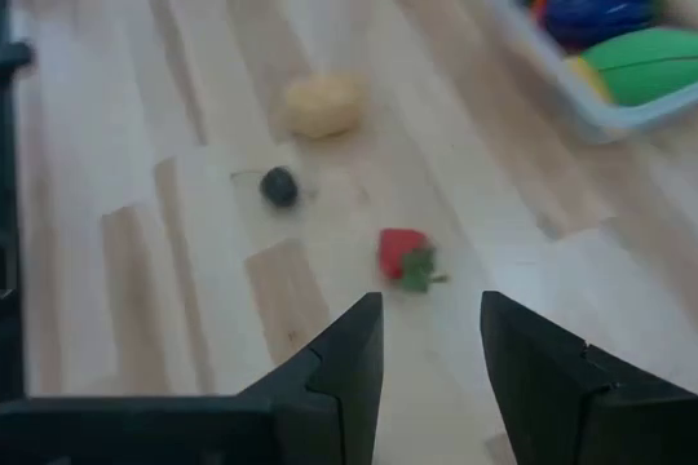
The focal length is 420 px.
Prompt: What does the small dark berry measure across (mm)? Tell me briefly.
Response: The small dark berry has a width of 25 millimeters.

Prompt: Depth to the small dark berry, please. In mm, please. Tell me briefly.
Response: The distance between the lens and the small dark berry is 266 millimeters.

